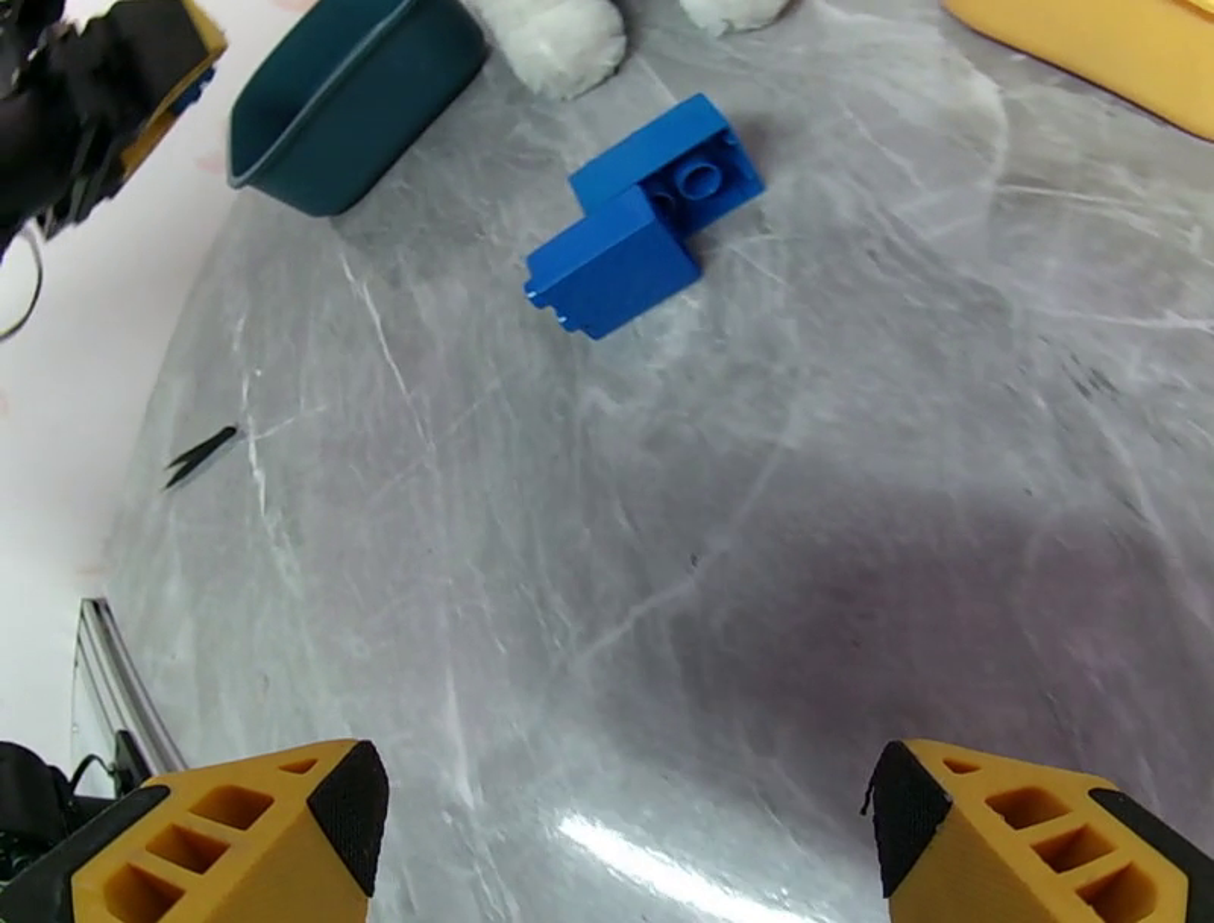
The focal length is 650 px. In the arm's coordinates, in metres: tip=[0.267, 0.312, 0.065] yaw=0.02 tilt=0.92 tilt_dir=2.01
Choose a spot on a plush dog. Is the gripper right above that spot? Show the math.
Plush dog: at (562, 46)
Going straight down, the gripper lands at: (750, 746)
Offset right in the picture ≈ -0.043 m
Offset up in the picture ≈ 0.242 m
Picture right, in the arm's axes = (cos(yaw), sin(yaw)) = (cos(0.02), sin(0.02)) = (1.000, 0.020)
Picture up, in the arm's axes = (-sin(yaw), cos(yaw)) = (-0.020, 1.000)
Move = offset right × picture right + offset up × picture up = -0.043 × (1.000, 0.020) + 0.242 × (-0.020, 1.000) = (-0.048, 0.241) m
New position = tip + move = (0.267, 0.312) + (-0.048, 0.241) = (0.219, 0.553) m
Length of the move = √((-0.048)² + 0.241²) = 0.246 m
Lined up (within 0.02 m)? 0.246 ≥ 0.02, so no
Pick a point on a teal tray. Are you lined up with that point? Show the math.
Teal tray: at (360, 78)
Going straight down, the gripper lands at: (750, 746)
Offset right in the picture ≈ -0.138 m
Offset up in the picture ≈ 0.265 m
Picture right, in the arm's axes = (cos(yaw), sin(yaw)) = (cos(0.02), sin(0.02)) = (1.000, 0.020)
Picture up, in the arm's axes = (-sin(yaw), cos(yaw)) = (-0.020, 1.000)
Move = offset right × picture right + offset up × picture up = -0.138 × (1.000, 0.020) + 0.265 × (-0.020, 1.000) = (-0.143, 0.262) m
New position = tip + move = (0.267, 0.312) + (-0.143, 0.262) = (0.124, 0.574) m
Length of the move = √((-0.143)² + 0.262²) = 0.298 m
Lined up (within 0.02 m)? 0.298 ≥ 0.02, so no
